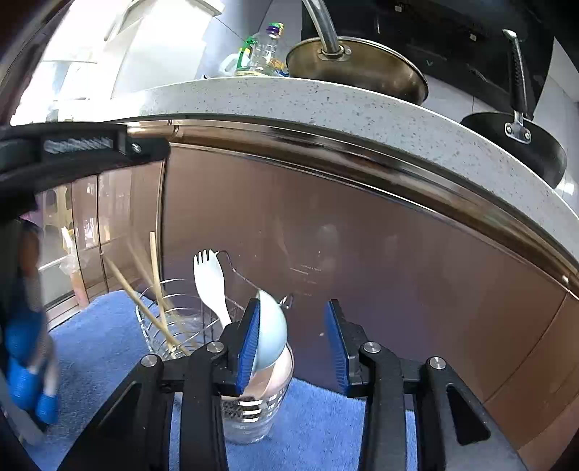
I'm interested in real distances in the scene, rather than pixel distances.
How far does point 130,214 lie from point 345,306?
1.157 feet

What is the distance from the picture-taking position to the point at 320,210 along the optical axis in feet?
0.645

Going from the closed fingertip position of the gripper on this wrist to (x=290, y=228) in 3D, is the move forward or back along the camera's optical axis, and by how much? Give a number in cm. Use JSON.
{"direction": "forward", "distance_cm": 8.2}

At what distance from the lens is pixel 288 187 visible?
0.654 feet

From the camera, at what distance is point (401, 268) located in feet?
0.615

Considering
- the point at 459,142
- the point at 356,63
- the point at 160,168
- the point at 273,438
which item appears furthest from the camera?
the point at 356,63

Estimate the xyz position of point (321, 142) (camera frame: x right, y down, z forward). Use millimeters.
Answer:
(23, -90, 177)

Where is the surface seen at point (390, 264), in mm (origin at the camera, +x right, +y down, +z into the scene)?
(87, 16, 190)

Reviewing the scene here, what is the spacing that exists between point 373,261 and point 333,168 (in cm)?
9.1

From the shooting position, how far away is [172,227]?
0.266m

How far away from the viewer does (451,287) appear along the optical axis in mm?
175

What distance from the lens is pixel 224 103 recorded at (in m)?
0.184

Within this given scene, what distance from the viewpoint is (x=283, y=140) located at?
18.6 cm

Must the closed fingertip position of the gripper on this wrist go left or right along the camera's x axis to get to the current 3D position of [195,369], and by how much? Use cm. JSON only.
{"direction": "left", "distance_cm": 3.5}

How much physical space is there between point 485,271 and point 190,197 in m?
0.331

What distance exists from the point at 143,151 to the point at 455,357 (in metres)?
0.357

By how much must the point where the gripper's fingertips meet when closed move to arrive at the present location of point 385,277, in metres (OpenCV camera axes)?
(0.083, -0.008, 0.066)

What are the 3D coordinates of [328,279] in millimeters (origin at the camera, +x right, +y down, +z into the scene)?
(33, 32, 215)

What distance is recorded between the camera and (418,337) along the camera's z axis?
201mm

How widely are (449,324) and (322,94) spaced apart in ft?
0.835

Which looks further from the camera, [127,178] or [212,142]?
[127,178]

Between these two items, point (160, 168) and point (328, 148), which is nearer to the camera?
point (328, 148)

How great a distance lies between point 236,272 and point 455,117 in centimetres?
81.0

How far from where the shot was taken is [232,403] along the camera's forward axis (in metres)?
0.113

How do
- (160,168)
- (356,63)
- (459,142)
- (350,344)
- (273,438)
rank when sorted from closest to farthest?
(350,344)
(459,142)
(273,438)
(160,168)
(356,63)

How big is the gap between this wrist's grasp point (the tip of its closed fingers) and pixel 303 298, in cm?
10.4

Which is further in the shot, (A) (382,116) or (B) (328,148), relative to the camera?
(B) (328,148)
